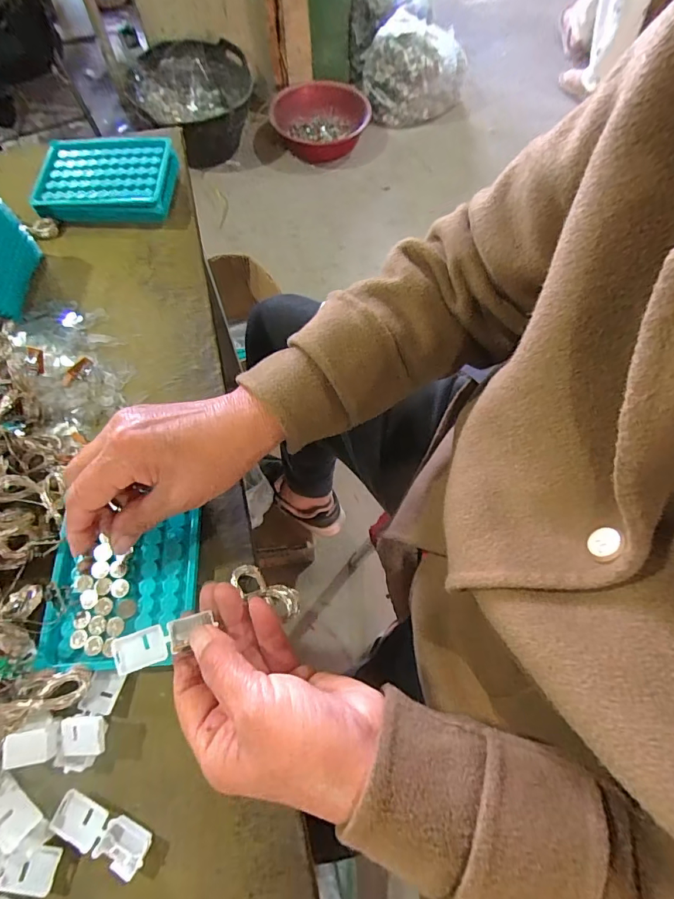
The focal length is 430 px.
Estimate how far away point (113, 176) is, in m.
0.43
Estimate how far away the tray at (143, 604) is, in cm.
28.4
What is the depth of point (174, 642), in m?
0.24
